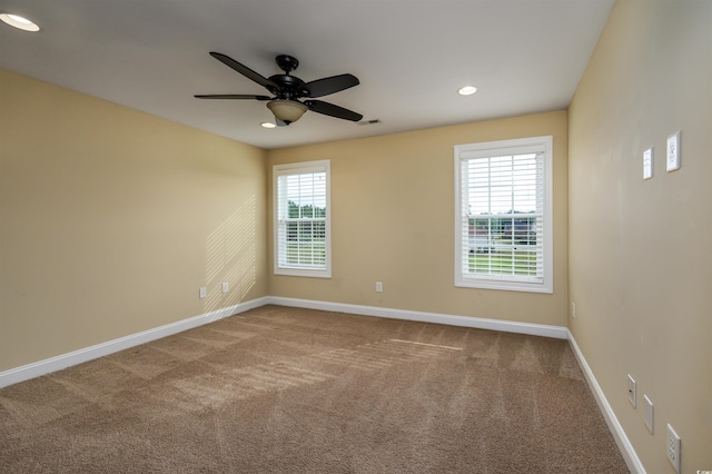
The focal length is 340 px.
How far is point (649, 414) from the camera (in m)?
1.441
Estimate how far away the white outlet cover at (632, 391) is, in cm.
164.7
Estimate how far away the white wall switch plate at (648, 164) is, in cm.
142.7
